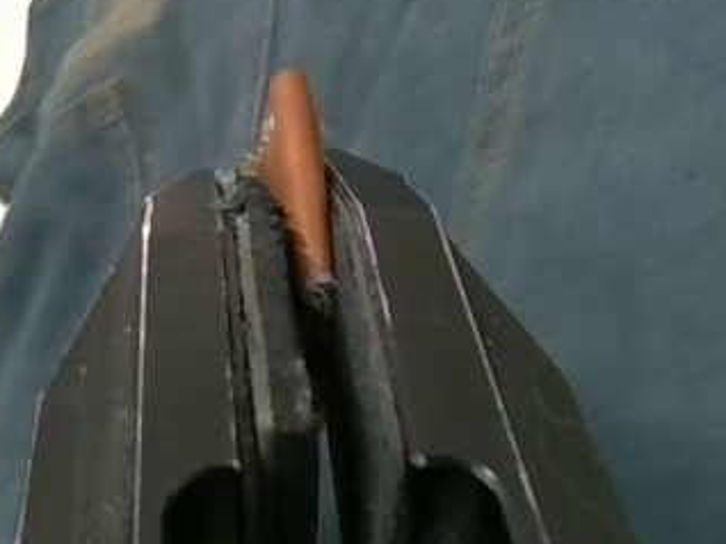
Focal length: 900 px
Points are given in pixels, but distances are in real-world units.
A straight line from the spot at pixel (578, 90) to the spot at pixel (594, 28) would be 1.2 cm long.
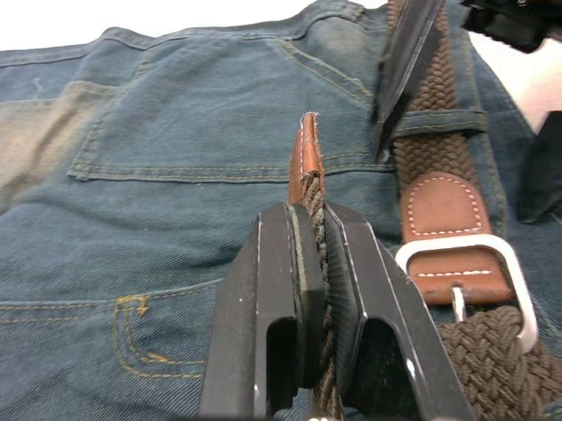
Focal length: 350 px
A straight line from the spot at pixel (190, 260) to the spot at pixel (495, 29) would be 17.3 cm long.
